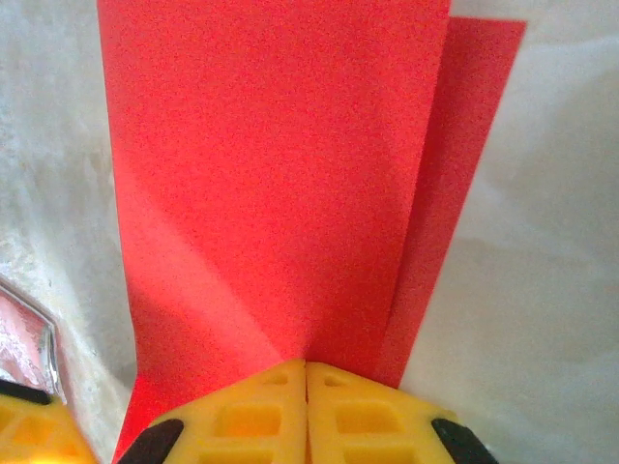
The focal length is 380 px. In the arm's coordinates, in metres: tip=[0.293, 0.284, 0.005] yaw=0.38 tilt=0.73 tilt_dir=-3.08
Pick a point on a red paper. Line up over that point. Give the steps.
Red paper: at (480, 47)
Going straight down, the gripper lands at: (312, 379)
Error right in the image ≈ 0.033 m
Error up in the image ≈ 0.071 m
Image right, in the arm's axes = (cos(yaw), sin(yaw)) = (cos(0.38), sin(0.38)) = (0.929, 0.371)
Image up, in the arm's axes = (-sin(yaw), cos(yaw)) = (-0.371, 0.929)
Move = error right · image right + error up · image up = 0.033 · (0.929, 0.371) + 0.071 · (-0.371, 0.929) = (0.004, 0.078) m
New position = tip + move = (0.293, 0.284) + (0.004, 0.078) = (0.297, 0.362) m
Length of the move = √(0.004² + 0.078²) = 0.078 m
Lined up to begin with (within 0.02 m)? 0.078 ≥ 0.02, so no
